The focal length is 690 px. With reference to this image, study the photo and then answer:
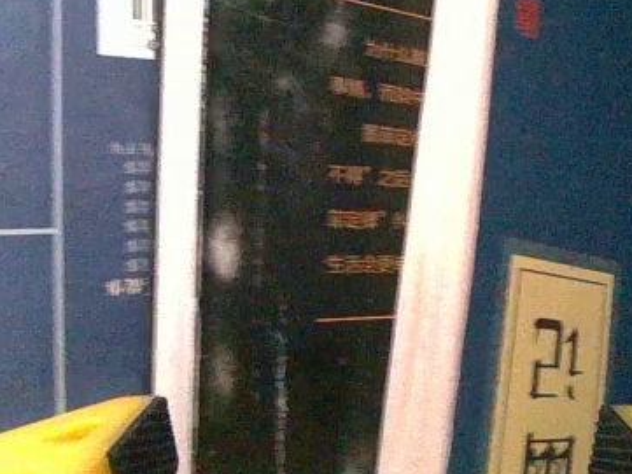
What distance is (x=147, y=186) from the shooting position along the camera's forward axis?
0.120 metres

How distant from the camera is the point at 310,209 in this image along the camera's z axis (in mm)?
113

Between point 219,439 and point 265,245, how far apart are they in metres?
0.030

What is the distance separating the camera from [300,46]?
11.2 centimetres

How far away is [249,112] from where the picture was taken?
0.355 ft

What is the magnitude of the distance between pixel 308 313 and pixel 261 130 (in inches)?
1.21

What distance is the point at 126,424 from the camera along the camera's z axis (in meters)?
0.085

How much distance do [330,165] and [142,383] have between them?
0.048 metres

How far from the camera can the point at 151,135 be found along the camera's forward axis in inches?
4.73

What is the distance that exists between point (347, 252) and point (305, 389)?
23 mm

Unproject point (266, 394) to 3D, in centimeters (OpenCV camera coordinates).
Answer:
(-0.7, 2.5, 11.2)

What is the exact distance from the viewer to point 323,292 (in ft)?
0.376

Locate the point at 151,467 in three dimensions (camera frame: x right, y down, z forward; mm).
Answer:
(-21, 29, 92)

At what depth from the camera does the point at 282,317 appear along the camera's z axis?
112 mm

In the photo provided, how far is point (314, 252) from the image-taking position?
11.4 cm

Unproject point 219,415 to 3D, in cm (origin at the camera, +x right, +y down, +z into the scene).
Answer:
(-1.4, 2.7, 10.9)
